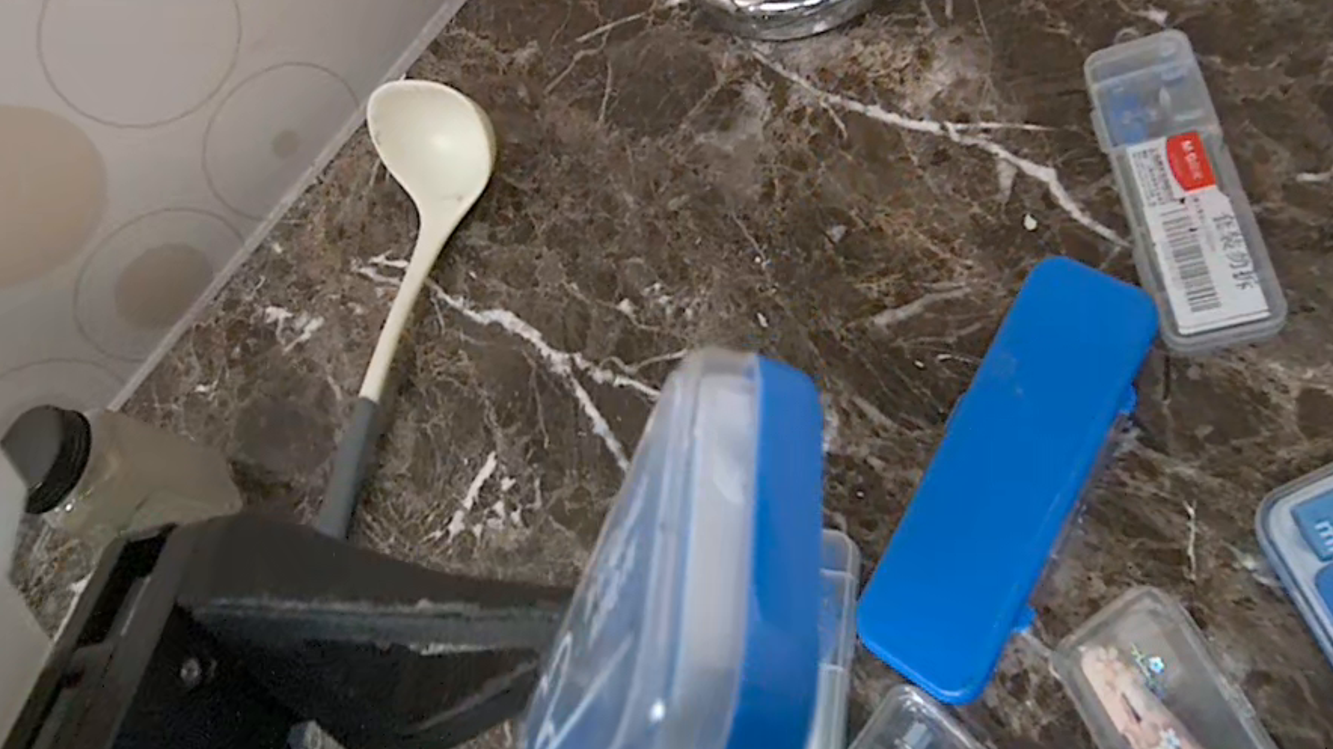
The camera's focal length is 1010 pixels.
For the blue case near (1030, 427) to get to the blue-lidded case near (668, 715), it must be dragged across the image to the left.
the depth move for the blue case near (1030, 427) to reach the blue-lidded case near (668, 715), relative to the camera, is closer
